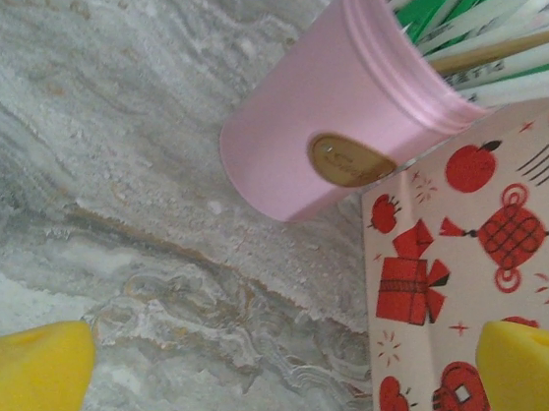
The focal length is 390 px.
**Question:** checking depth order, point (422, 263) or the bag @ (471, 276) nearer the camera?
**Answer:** bag @ (471, 276)

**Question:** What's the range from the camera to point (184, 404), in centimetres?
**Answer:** 20.6

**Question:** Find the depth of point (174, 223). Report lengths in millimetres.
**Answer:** 244

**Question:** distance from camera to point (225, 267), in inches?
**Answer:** 9.9

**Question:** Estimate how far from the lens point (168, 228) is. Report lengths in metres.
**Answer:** 0.240

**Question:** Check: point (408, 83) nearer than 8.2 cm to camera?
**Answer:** No.

